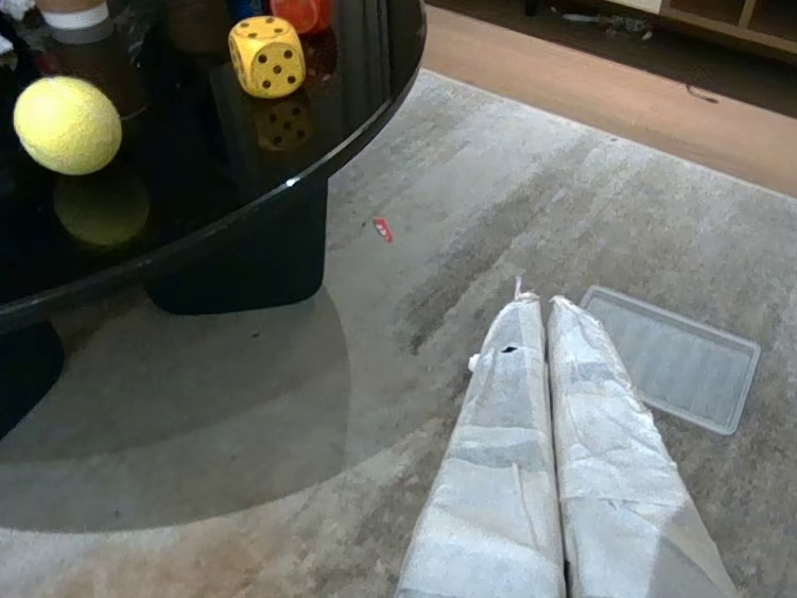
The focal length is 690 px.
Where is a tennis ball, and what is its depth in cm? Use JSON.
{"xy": [101, 203], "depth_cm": 46.0}
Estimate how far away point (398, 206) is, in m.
1.196
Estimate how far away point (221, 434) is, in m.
0.869
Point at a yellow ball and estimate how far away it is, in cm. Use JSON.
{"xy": [68, 125], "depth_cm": 45.5}
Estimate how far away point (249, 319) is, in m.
1.001
